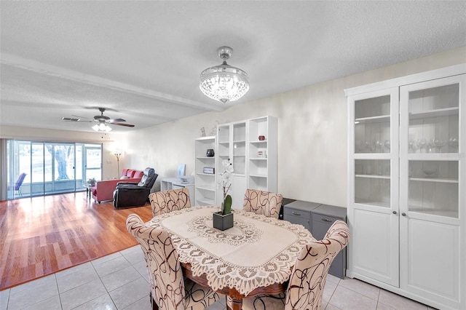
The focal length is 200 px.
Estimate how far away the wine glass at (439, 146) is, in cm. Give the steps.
Edge pixels: (436, 138), (436, 152)
Physical span ≈ 14.0 cm
Apparent span = 152 − 138 = 14 px
Depth = focal length × physical span / apparent span = 200 × 14.0 / 14 = 200.0 cm
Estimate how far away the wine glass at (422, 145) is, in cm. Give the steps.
Edge pixels: (421, 138), (421, 153)
Physical span ≈ 14.8 cm
Apparent span = 153 − 138 = 15 px
Depth = focal length × physical span / apparent span = 200 × 14.8 / 15 = 197.3 cm
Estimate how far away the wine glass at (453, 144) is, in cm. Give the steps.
Edge pixels: (453, 136), (453, 152)
Physical span ≈ 14.9 cm
Apparent span = 152 − 136 = 16 px
Depth = focal length × physical span / apparent span = 200 × 14.9 / 16 = 186.2 cm
